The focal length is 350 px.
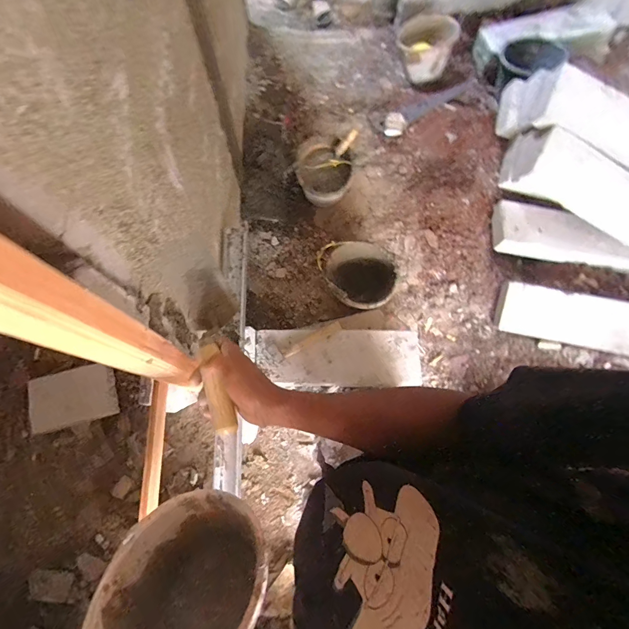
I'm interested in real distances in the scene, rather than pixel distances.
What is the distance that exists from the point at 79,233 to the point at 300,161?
1.145 meters

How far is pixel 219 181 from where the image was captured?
1171mm

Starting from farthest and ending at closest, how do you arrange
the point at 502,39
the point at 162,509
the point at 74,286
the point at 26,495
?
the point at 502,39 → the point at 26,495 → the point at 162,509 → the point at 74,286

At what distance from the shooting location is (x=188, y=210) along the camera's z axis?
2.804 feet

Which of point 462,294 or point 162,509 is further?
point 462,294

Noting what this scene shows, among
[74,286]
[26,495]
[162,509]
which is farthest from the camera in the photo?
[26,495]

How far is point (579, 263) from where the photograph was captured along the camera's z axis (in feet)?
4.853

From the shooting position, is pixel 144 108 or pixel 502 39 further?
pixel 502 39

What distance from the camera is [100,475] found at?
4.067 feet

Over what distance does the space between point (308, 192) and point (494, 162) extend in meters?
0.764

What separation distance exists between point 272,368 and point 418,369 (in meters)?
0.549

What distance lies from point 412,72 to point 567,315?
1.309 metres

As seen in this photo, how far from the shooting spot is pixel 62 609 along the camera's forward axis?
3.499 feet

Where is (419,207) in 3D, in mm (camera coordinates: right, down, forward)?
(452, -459, 1483)

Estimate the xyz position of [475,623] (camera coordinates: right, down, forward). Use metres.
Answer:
(0.166, 0.319, 0.357)

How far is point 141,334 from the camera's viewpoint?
21.82 inches

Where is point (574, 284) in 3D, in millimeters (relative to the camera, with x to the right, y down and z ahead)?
(1047, -122, 1394)

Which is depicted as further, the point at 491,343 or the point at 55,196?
the point at 491,343

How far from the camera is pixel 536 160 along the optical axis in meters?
1.305

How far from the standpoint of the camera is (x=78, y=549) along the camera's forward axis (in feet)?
3.777

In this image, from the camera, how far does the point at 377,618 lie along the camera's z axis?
0.911 feet

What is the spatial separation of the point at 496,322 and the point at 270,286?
940 mm

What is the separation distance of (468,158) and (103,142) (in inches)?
56.13
